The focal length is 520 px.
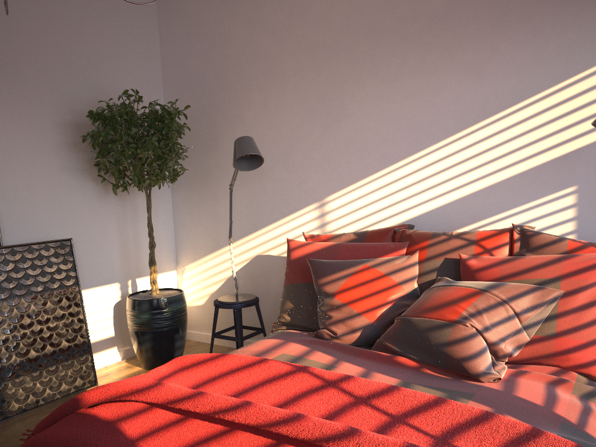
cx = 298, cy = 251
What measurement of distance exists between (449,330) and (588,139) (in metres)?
1.39

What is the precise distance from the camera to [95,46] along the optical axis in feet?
12.4

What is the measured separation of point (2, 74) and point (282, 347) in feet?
8.28

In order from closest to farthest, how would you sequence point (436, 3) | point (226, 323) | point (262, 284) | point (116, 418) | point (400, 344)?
1. point (116, 418)
2. point (400, 344)
3. point (436, 3)
4. point (262, 284)
5. point (226, 323)

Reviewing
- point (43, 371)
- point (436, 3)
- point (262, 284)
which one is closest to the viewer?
point (436, 3)

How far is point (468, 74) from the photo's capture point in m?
2.95

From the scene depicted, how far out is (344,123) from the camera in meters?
3.43

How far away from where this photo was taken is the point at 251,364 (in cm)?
196

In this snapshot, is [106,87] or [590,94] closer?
[590,94]

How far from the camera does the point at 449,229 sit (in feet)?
10.3

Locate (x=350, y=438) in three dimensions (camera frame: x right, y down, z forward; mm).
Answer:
(136, 483, 1333)

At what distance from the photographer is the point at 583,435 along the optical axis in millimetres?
1640

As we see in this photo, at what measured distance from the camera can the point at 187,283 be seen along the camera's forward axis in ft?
14.6

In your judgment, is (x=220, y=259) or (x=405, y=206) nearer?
(x=405, y=206)

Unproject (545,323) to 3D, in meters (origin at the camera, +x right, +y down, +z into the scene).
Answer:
(1.04, 0.30, 2.17)

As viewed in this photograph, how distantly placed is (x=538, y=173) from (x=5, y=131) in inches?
127

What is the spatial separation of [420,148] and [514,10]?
0.88 m

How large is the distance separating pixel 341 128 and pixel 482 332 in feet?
6.09

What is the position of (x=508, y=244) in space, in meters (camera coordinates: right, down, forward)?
(1.11, -0.04, 2.71)

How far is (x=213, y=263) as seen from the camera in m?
4.25

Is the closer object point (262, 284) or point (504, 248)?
point (504, 248)

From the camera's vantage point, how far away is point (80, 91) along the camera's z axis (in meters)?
3.69

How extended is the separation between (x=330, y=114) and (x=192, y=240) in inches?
64.3
